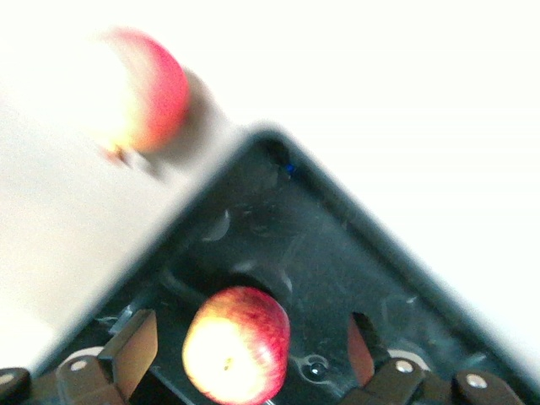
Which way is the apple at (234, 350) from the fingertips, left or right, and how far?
Left 1.2 centimetres.

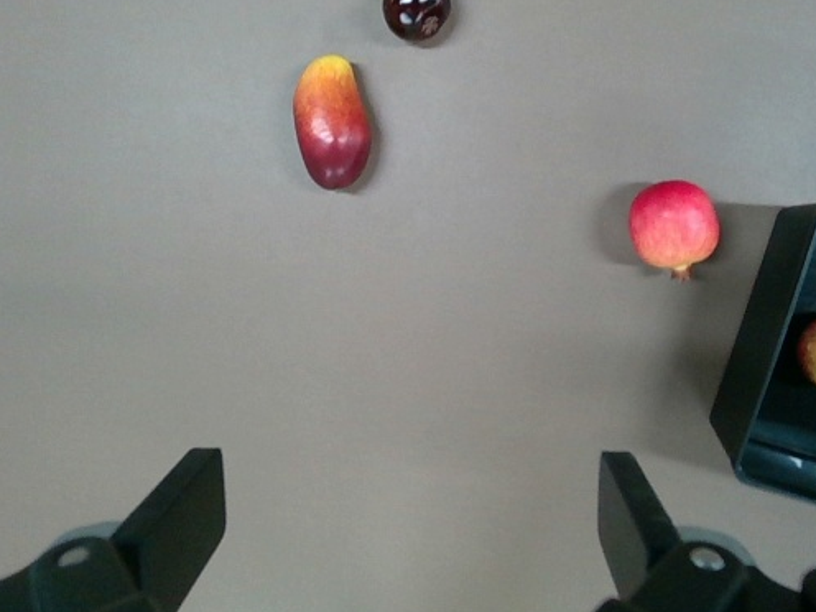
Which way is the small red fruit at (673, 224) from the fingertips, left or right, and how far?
Right 19.5 centimetres.

